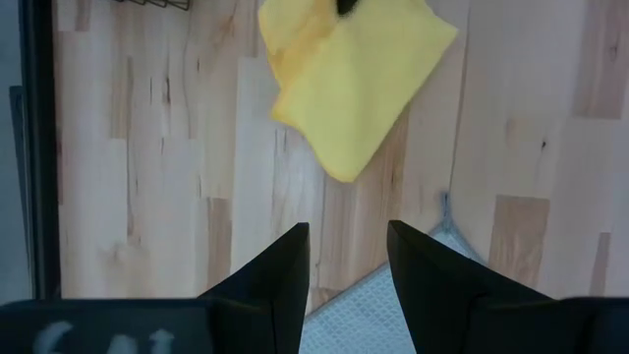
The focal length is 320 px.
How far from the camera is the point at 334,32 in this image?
0.957ft

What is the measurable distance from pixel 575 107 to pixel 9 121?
582mm

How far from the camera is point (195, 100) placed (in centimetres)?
33.9

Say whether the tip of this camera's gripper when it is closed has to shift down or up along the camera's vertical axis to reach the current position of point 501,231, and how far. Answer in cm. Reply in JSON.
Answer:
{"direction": "down", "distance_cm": 2.9}

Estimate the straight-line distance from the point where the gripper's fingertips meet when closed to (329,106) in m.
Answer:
0.208

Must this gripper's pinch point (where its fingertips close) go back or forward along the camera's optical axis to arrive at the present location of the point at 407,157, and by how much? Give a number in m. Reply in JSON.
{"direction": "forward", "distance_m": 0.197}

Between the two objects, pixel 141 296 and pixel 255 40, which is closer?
pixel 255 40

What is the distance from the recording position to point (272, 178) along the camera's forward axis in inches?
13.10

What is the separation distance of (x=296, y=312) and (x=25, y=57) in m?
0.447

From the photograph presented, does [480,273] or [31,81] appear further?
[31,81]

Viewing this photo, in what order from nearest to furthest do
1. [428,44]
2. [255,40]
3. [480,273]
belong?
[480,273] < [428,44] < [255,40]

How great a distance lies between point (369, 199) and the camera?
0.317 metres

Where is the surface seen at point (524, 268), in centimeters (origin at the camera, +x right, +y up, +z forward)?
(19.6, -8.4, 29.8)

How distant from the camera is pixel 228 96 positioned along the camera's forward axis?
33.2cm

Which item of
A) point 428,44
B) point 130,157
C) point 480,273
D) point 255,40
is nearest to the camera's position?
point 480,273

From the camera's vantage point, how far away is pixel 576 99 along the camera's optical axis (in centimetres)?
27.6

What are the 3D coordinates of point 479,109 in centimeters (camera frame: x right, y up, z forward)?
(14.8, 6.5, 29.1)

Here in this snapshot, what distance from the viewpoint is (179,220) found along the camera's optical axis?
357 millimetres

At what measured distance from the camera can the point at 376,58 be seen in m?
0.290

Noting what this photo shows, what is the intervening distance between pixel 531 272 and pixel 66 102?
0.530m

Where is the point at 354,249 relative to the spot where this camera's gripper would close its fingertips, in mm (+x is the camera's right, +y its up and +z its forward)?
(27, -51, 216)

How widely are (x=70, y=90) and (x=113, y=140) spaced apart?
0.255 feet

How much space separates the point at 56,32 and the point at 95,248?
25.3 centimetres

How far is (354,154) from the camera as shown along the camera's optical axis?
301mm

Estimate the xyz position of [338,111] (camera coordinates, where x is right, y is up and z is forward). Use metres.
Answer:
(0.019, 0.064, 0.297)

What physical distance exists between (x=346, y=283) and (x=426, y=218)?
105 millimetres

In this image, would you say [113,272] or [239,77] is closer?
[239,77]
